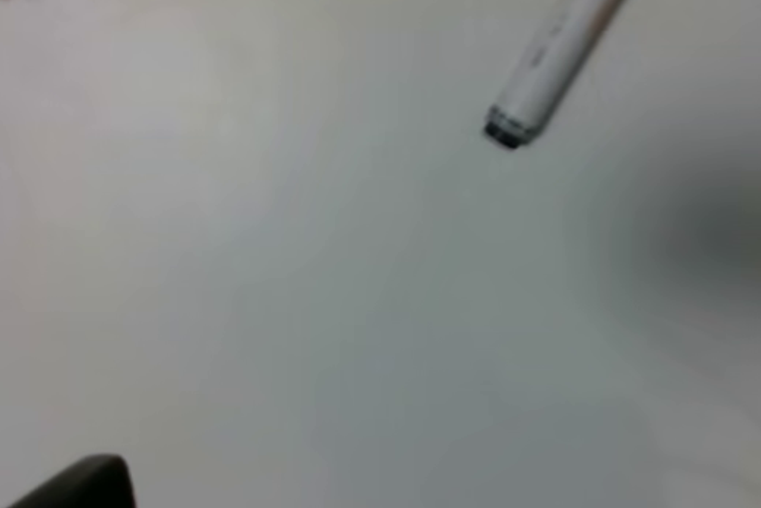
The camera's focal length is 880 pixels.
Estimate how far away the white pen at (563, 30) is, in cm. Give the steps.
Actual span ≈ 1.6 cm
Edge pixels: (547, 20), (590, 47)
Span in pixels = √((590 − 547)² + (47 − 20)²) = 51 px
Depth = focal length × actual span ÷ span in pixels = 880 × 1.6 ÷ 51 = 27.6 cm
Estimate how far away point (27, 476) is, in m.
0.330
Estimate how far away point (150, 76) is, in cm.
28.7
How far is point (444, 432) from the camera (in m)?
0.312
